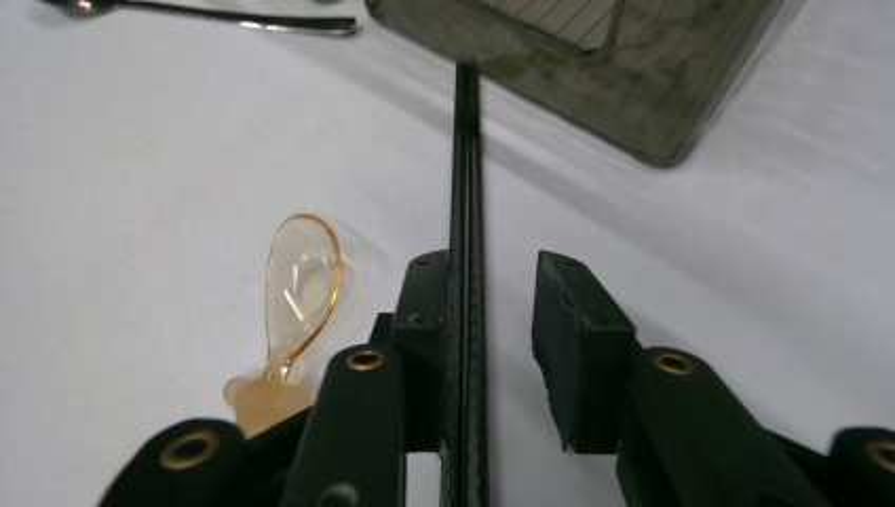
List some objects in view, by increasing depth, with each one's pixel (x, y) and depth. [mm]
1. gray plastic tray: [646, 77]; 134 mm
2. clear orange plastic spoon: [305, 271]; 154 mm

